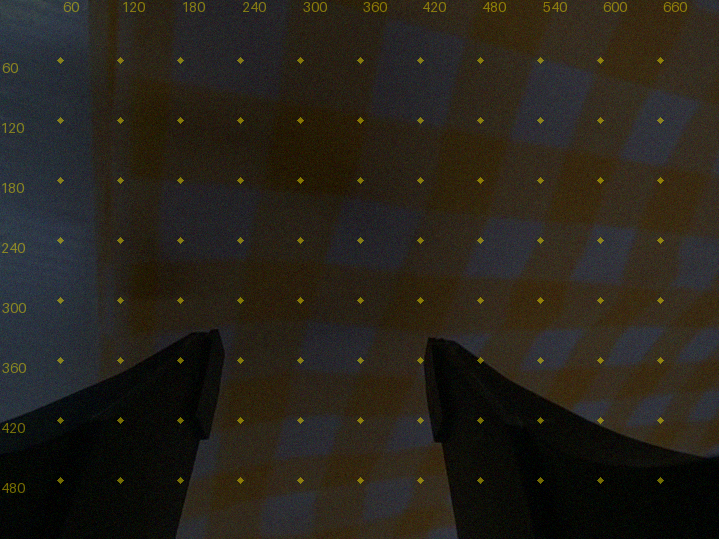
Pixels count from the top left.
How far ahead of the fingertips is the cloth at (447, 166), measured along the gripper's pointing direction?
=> ~5.7 centimetres.
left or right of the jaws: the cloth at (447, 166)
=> Right.
